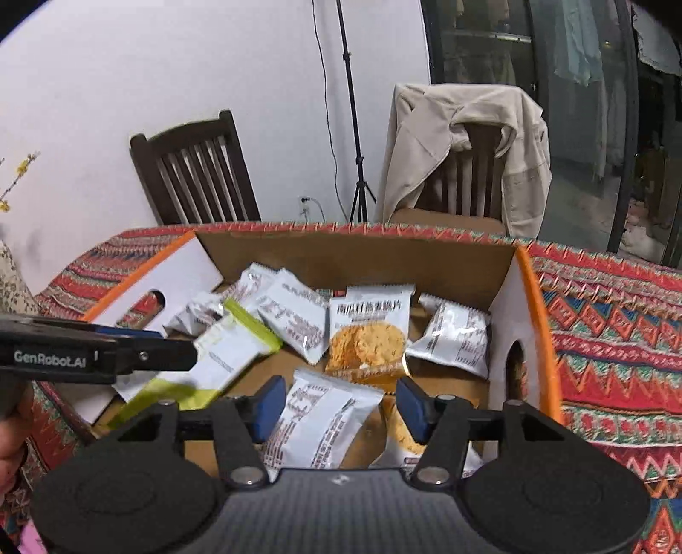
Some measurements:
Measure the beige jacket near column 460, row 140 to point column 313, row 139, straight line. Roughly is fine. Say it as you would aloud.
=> Seven hundred forty millimetres
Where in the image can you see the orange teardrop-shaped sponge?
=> Not in the image
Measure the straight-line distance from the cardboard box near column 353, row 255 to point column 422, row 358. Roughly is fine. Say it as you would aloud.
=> One hundred three millimetres
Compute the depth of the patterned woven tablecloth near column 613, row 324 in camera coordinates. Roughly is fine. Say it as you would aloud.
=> Two hundred fourteen millimetres
